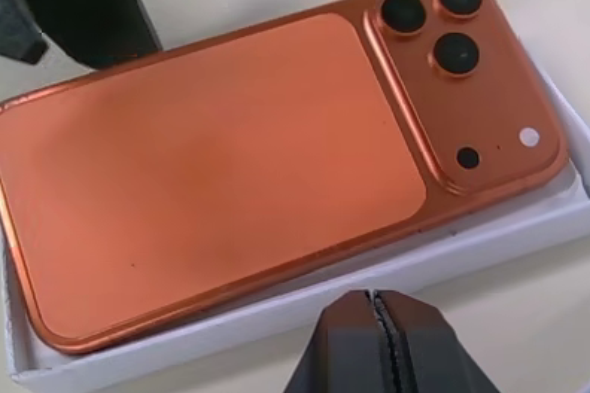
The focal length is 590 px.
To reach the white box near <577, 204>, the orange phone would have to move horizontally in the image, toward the right.
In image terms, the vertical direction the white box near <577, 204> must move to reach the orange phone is up.
